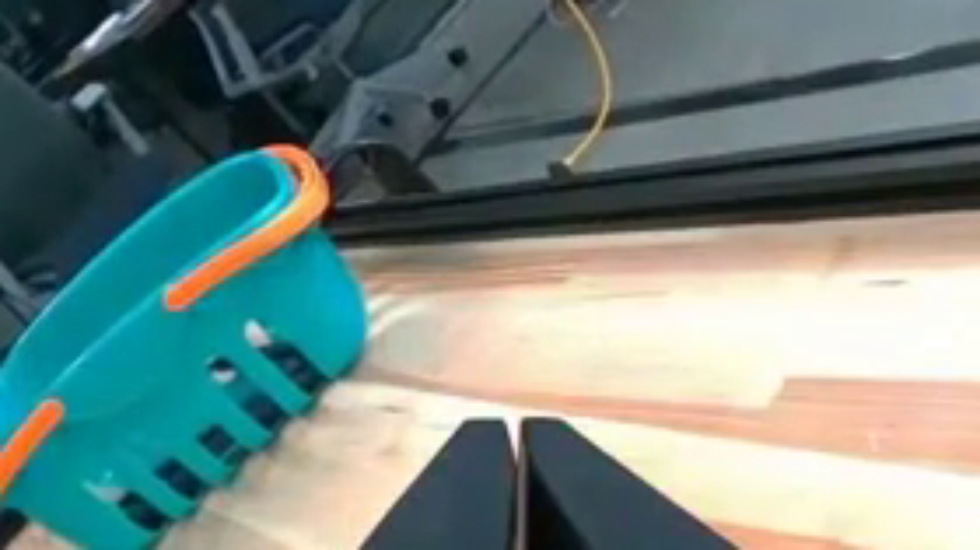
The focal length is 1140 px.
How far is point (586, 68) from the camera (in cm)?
314.4
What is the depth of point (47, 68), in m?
3.496
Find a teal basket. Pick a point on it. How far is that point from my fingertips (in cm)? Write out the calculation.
Where the fingertips would meet: pixel (518, 466), depth ≈ 10.9 cm
Teal basket: pixel (201, 334), depth ≈ 53.2 cm
Forward = object depth − fingertip depth = 53.2 − 10.9 = 42.3 cm
Right of the fingertips ≈ -10.7 cm
Down from the fingertips ≈ 1.0 cm
Total distance = √(forward² + right² + down²) = √(42.3² + (-10.7)² + 1.0²) = 43.6 cm
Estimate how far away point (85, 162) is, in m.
3.327
